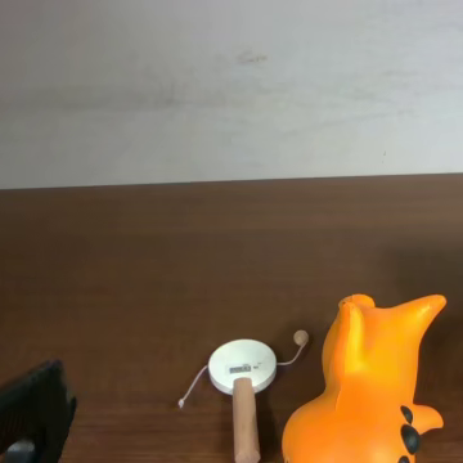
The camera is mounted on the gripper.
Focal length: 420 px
Relative to where the gripper currently aims, the orange toy lies 2 in right and 4 in down.
To touch the wooden handle, the robot must shift its gripper 1 in left, 6 in down and 4 in forward.
The forward distance from the fingertips along the gripper's pointing direction to the orange toy is 3 in.
